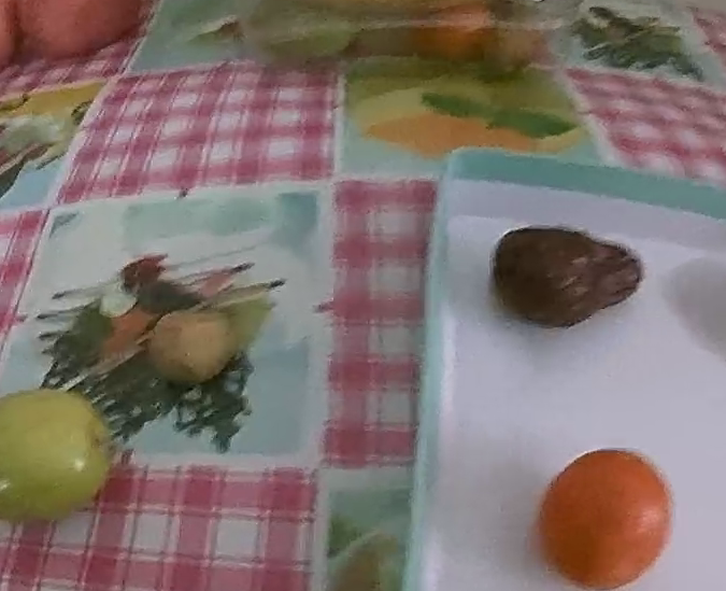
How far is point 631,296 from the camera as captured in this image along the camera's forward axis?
22.4 cm

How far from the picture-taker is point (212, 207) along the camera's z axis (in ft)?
0.86

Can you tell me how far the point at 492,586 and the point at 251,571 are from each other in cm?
6.6

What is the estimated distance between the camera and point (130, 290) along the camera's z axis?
0.781ft

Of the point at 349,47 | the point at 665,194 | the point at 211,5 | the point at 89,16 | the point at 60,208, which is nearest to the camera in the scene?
the point at 665,194

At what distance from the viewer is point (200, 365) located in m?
0.20

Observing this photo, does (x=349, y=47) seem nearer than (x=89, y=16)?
Yes

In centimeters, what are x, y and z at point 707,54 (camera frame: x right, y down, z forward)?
(22.9, -16.9, 37.2)

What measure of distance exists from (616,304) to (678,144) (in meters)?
0.12

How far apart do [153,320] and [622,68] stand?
0.30 metres

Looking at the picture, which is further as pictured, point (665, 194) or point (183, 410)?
point (665, 194)

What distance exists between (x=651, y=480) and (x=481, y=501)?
0.05 m

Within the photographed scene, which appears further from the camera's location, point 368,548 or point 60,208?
point 60,208

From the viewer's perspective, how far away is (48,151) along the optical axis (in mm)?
303

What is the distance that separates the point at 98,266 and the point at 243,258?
59 millimetres

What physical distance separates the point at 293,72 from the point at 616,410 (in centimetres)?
23.5

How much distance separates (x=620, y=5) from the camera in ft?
1.34

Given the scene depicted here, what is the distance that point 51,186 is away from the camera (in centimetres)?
28.2

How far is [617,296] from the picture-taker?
0.21 m

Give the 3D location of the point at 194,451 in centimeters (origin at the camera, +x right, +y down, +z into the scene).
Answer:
(-5.1, 4.7, 19.2)

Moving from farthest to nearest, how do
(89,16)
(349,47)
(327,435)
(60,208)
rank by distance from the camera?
1. (89,16)
2. (349,47)
3. (60,208)
4. (327,435)

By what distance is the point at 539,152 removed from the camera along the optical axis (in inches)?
10.88

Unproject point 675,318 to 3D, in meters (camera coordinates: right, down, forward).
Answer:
(0.112, 0.001, 0.219)
